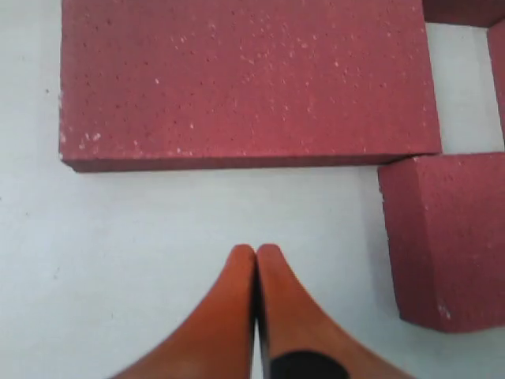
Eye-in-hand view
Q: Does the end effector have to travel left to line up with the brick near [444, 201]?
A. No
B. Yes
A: A.
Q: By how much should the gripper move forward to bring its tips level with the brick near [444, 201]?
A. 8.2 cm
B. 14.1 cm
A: B.
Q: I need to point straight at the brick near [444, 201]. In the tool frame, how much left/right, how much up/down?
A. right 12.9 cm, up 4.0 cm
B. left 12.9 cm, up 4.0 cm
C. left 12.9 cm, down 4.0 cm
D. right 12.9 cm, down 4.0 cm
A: D.
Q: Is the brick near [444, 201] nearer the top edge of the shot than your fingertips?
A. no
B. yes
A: B.
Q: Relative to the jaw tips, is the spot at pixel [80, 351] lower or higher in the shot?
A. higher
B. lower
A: B.
